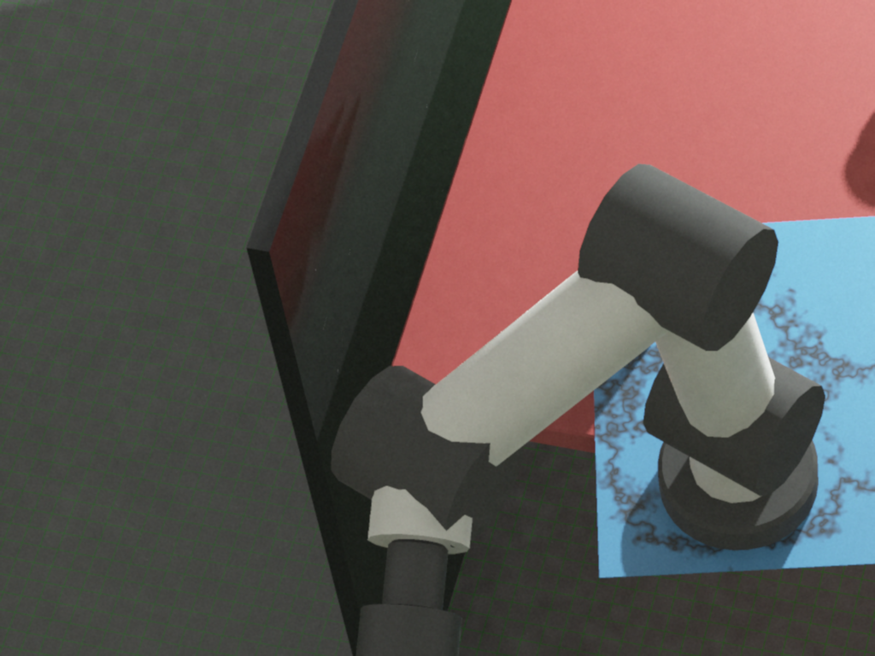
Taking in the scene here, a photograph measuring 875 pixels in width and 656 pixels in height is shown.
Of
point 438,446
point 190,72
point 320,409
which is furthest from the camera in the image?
point 190,72

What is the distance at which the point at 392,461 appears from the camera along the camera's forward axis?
2.728 m

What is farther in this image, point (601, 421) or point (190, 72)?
point (190, 72)

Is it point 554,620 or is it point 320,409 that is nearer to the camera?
point 320,409

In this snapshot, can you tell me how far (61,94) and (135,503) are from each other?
0.588m

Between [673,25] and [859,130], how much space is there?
21.0 centimetres

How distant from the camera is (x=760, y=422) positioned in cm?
286.5

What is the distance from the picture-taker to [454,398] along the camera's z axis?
2.715m

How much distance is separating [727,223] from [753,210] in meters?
0.572

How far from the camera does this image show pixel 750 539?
2972 mm

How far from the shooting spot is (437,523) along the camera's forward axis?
2.722 metres

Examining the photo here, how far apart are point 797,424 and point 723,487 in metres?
0.099

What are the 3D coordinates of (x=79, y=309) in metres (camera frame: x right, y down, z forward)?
(-0.412, -0.021, 4.103)

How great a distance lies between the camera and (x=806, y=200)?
10.436 feet

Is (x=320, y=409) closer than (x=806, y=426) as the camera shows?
No

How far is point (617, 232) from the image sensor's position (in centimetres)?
262.5

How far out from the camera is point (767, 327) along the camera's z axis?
122.44 inches

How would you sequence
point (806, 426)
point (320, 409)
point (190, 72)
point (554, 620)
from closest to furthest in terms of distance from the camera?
point (806, 426), point (320, 409), point (554, 620), point (190, 72)

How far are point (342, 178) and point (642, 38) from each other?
355mm

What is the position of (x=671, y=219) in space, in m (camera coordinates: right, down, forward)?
(0.172, -0.079, 2.616)

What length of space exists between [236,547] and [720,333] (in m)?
1.356

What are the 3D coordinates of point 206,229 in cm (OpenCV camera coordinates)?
(-26.9, -11.5, 414.7)

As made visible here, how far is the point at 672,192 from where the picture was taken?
2.635 meters
